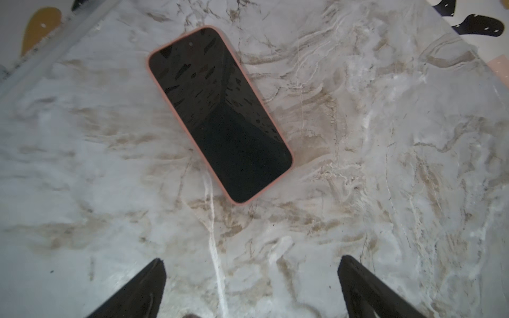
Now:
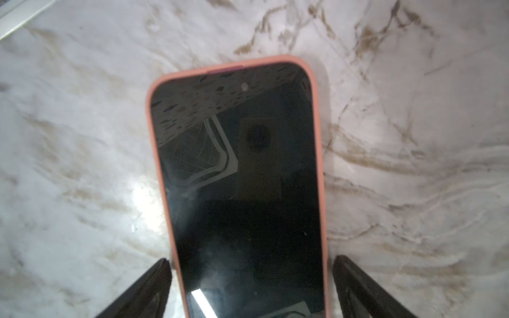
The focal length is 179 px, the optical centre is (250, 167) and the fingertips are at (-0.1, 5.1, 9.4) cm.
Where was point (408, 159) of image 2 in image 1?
[276, 54]
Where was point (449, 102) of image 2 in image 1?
[277, 26]
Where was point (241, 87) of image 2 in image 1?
[189, 44]
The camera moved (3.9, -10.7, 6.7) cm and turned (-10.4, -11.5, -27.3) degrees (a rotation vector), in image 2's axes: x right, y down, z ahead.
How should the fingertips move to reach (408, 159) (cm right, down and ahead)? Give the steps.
Same point in image 1: (276, 54)
Lens distortion: small, but non-square pixels can throw off triangulation
Depth by eye ≈ 8.8 cm
Right of the camera = (x − centre x) × depth / focal length = (408 − 250) × 8.8 / 179 = 7.8 cm
Down from the camera = (y − centre y) × depth / focal length = (159 − 167) × 8.8 / 179 = -0.4 cm
Offset = (right, down, depth) − fingertips = (7.8, -0.4, 8.8) − (-0.1, 5.1, 9.4) = (7.9, -5.5, -0.6) cm
Between the fingers? no
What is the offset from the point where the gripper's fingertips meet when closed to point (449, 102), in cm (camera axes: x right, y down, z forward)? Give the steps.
Same point in image 1: (277, 26)
Lens distortion: small, but non-square pixels can throw off triangulation
Depth by eye ≈ 8.4 cm
Right of the camera ≈ 9.3 cm
Down from the camera ≈ -2.9 cm
Offset = (right, down, depth) − fingertips = (9.3, -2.9, 8.4) − (-0.1, 5.1, 9.4) = (9.4, -8.0, -1.0) cm
Between the fingers? no
